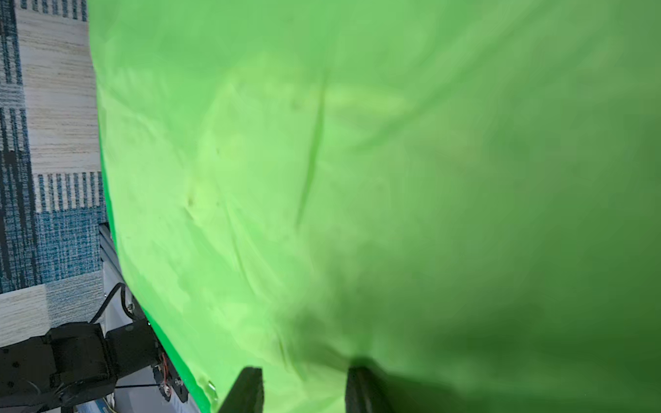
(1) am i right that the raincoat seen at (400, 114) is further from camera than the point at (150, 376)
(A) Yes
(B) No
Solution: B
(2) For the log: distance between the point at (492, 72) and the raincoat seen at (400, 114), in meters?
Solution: 0.015 m
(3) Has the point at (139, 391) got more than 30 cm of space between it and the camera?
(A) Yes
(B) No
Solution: A
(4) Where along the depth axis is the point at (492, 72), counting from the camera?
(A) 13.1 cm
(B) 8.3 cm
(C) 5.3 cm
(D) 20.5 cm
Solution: C
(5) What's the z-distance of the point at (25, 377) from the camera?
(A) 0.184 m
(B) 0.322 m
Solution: B
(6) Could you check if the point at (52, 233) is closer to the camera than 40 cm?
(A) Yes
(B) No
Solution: B
